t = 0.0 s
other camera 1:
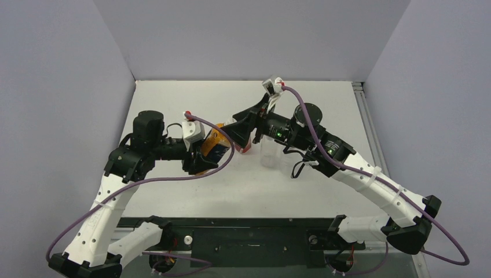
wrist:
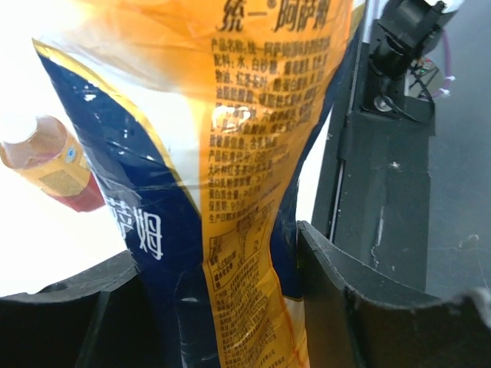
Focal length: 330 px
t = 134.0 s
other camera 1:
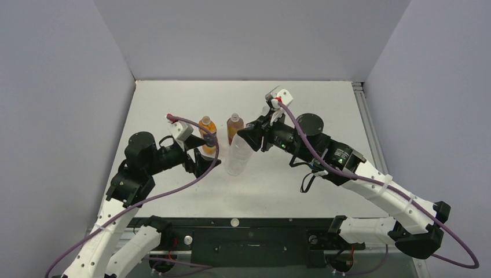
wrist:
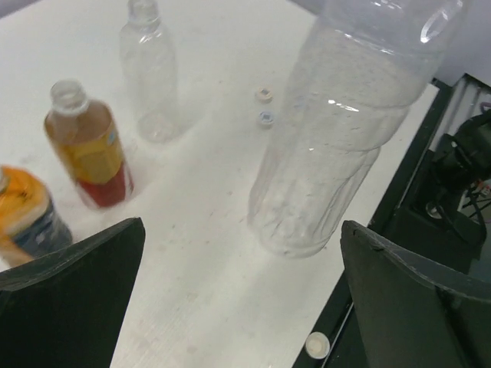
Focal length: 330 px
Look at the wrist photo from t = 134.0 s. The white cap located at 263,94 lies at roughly 0.59 meters from the camera.
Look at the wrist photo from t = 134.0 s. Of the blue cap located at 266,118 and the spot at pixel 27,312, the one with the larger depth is the blue cap located at 266,118.
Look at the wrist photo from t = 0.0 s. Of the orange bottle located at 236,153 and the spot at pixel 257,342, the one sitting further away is the spot at pixel 257,342.
